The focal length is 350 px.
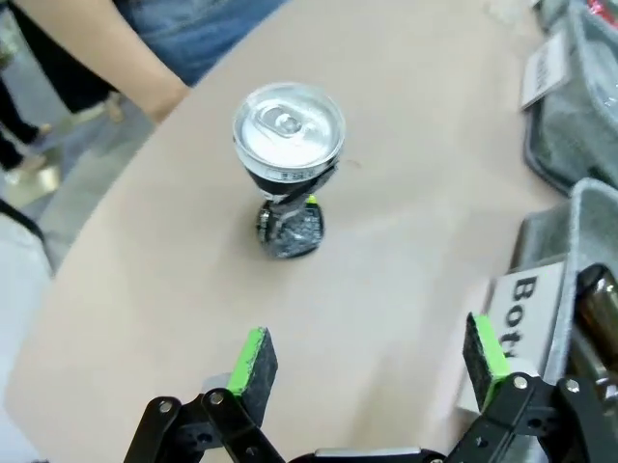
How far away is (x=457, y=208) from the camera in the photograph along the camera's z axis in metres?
0.291

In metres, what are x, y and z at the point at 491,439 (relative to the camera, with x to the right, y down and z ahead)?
(0.043, 0.048, 0.064)

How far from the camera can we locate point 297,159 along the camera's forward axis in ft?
0.530

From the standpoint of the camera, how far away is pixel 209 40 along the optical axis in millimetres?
421

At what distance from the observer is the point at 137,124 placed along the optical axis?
1376mm

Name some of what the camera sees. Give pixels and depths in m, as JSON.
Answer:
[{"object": "can", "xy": [288, 164], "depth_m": 0.161}]

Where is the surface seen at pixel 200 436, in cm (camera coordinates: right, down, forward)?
(-3.4, 6.2, 9.2)

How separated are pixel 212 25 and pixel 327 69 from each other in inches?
7.75

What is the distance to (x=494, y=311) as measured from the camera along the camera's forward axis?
0.785ft

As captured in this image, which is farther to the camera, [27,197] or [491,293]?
[27,197]

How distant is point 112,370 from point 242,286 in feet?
0.425

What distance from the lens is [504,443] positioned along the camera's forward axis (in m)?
0.063

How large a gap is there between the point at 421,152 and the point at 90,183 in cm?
141.8

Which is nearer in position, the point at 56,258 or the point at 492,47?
the point at 492,47

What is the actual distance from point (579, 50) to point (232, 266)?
40.3 cm

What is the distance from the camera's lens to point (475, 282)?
26.6 centimetres

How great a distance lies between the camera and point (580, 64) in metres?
0.236

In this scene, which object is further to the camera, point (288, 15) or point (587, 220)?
point (288, 15)
